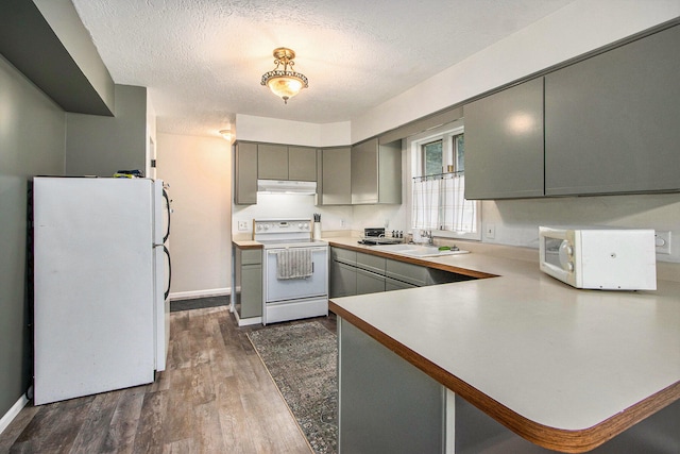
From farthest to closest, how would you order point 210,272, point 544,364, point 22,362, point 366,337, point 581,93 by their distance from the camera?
point 210,272 > point 22,362 > point 581,93 > point 366,337 > point 544,364

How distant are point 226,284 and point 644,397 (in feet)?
16.0

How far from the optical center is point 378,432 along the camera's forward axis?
3.26ft

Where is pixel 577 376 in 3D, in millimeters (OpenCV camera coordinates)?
(481, 303, 659)

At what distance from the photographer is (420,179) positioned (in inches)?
134

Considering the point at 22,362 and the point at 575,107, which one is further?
the point at 22,362

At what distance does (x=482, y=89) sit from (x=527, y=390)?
7.13 feet

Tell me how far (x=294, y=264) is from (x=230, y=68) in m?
1.95

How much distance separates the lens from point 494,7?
5.96ft

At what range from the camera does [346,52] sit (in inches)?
91.2

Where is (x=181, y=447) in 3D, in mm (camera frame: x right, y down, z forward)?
(-815, 1128, 1668)

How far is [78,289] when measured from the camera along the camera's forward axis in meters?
2.14

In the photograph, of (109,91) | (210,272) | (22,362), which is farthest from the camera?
(210,272)

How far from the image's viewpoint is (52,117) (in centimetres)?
244

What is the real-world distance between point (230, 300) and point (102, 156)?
2.38 metres

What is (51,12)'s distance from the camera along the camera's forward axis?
1499mm

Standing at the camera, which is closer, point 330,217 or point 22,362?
point 22,362

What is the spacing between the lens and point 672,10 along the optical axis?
1.38 meters

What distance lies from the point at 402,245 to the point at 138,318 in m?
2.32

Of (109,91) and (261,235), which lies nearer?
(109,91)

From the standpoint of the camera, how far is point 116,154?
9.30ft

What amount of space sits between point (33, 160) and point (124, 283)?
999mm

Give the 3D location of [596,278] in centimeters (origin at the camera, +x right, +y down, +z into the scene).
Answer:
(106, 21, 135)
